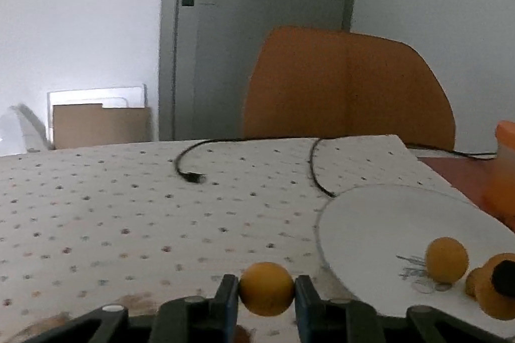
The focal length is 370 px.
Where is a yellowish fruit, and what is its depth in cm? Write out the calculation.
Pixel: (266, 285)
Edge pixels: (266, 262), (266, 316)
Size in the image = 316 - 262 = 54 px
Real size ≈ 2.1 cm
Distance = focal length × real size / size in the image = 370 × 2.1 / 54 = 14.4 cm
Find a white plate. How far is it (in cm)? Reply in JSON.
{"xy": [377, 233], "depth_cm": 32.8}
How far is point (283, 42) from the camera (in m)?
0.669
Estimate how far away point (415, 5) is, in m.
1.172
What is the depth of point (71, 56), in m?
1.364
